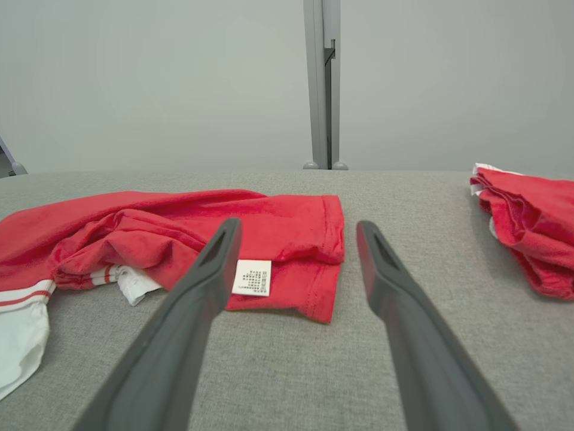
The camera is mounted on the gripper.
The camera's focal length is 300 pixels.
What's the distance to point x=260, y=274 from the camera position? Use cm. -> 21.1
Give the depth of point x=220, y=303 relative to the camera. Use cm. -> 8.6
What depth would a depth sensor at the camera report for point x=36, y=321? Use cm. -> 20.9
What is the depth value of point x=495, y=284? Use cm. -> 20.5
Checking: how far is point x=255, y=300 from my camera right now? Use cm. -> 20.0
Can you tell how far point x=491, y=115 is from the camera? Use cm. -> 56.2
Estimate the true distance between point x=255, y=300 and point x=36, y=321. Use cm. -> 15.6
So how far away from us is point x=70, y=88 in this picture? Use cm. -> 74.9
